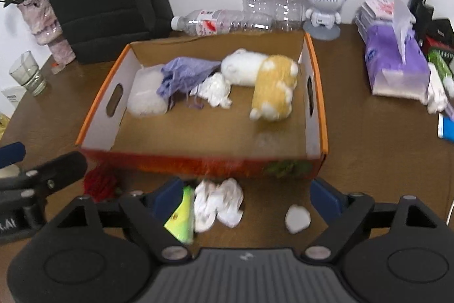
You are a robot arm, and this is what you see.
<question>Someone named the side of the white-and-yellow plush toy that the purple tissue pack is on and got it right. Which side did they name, right or left?</question>
<answer>Right</answer>
<question>Using pixel coordinates with the origin at the top-left corner, does the white-and-yellow plush toy have a smaller x value than the purple tissue pack?</question>
<answer>Yes</answer>
